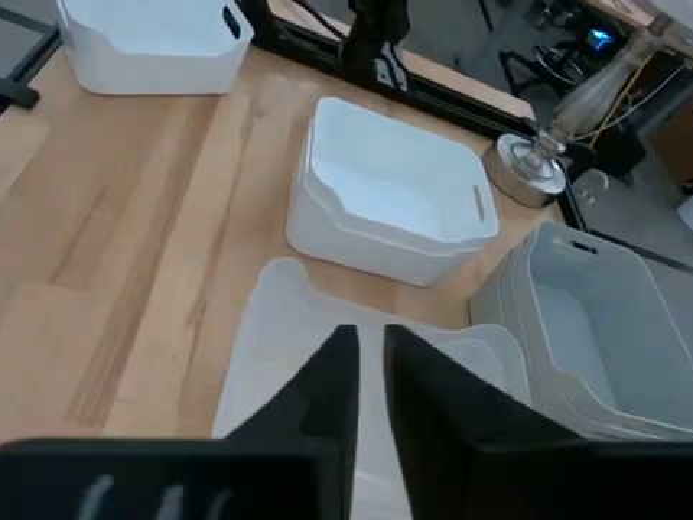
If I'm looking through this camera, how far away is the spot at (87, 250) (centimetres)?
38.2 cm
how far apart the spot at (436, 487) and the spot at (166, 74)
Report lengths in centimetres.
54.3 cm
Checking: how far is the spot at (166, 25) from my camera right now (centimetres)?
58.5 cm
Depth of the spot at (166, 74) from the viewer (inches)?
20.0 in
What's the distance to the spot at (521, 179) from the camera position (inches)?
26.8 in
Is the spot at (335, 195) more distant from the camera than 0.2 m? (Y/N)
Y
